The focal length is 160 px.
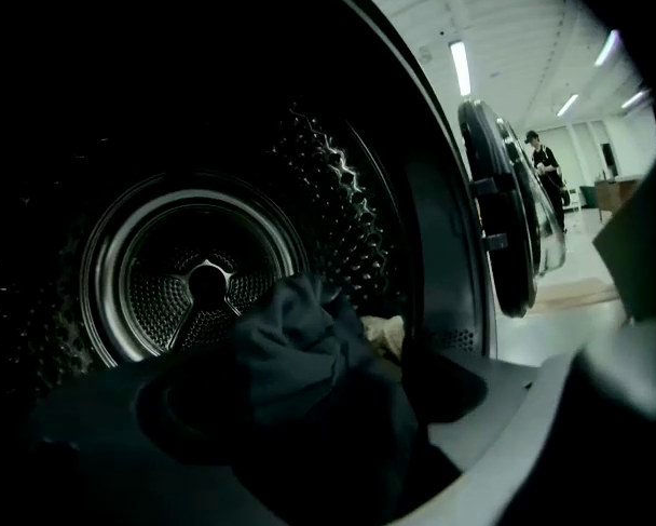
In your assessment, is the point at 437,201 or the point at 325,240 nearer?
the point at 437,201

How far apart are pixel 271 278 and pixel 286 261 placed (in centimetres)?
6.7

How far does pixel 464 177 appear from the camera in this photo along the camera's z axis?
13.3 centimetres

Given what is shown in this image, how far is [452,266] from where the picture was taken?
0.170 metres

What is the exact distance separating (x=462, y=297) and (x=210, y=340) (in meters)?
0.492

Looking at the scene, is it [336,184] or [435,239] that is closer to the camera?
[435,239]

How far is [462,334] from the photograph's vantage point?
0.480 ft

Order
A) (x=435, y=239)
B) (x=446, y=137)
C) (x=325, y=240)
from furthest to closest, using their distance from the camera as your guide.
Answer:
1. (x=325, y=240)
2. (x=435, y=239)
3. (x=446, y=137)

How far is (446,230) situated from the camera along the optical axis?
170 mm

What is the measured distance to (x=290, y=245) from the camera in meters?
0.484

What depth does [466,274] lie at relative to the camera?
157 mm

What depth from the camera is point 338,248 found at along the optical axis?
1.415 ft

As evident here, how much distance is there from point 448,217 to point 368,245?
205mm

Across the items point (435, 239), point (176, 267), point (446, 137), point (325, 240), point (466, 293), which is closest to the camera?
point (446, 137)

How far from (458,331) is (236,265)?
0.472 metres

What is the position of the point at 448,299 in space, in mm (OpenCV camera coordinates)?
(148, 45, 172)

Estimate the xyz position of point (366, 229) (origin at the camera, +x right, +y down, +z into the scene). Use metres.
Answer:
(0.086, -0.075, 0.356)

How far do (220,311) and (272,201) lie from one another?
335 millimetres

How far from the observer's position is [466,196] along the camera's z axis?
13.9cm

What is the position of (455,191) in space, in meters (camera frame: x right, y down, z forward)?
(0.142, -0.079, 0.147)

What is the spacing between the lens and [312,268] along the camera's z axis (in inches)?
20.24

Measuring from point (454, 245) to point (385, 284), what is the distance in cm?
18.7

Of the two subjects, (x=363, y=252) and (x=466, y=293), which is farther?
(x=363, y=252)
